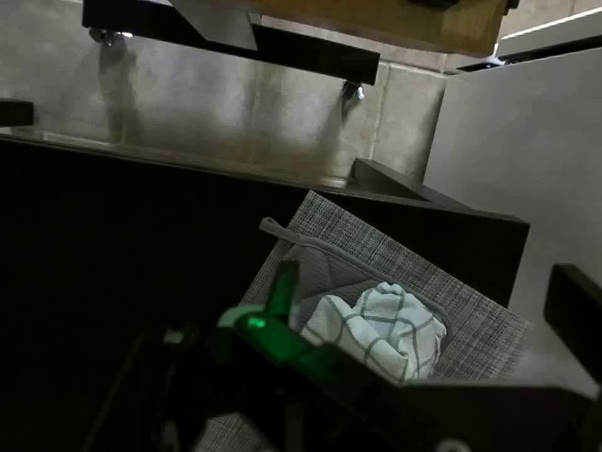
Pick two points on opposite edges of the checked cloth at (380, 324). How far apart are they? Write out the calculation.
Actual size ≈ 13.1 cm
Endpoints: (322, 296), (440, 354)
Apparent size = √((440 − 322)² + (354 − 296)²) = 131 px
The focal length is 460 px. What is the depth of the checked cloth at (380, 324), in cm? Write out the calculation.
Distance from the camera = focal length × actual size / apparent size = 460 × 13.1 / 131 = 46.0 cm
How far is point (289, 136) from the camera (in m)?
1.165
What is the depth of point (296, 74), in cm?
112.9
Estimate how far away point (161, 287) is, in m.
0.456
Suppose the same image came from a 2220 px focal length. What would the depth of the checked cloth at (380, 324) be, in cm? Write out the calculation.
Distance from the camera = focal length × actual size / apparent size = 2220 × 13.1 / 131 = 222.0 cm
